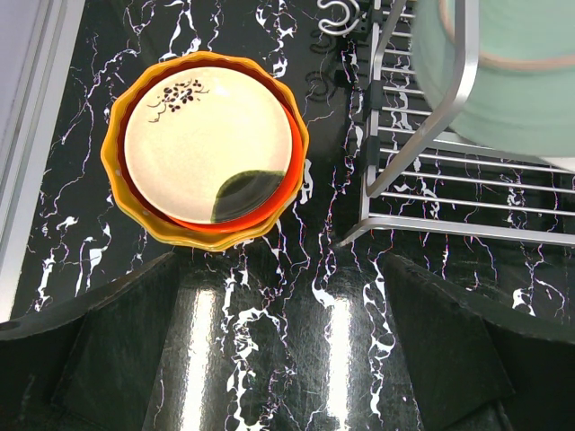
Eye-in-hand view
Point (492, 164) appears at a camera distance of 40.8 cm.
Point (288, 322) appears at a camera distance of 36.3 cm.
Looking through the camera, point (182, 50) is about 41.7 cm away.
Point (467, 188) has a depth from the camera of 40.2 cm.
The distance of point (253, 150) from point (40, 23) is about 34.5 cm.
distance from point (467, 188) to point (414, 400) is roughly 23.9 cm
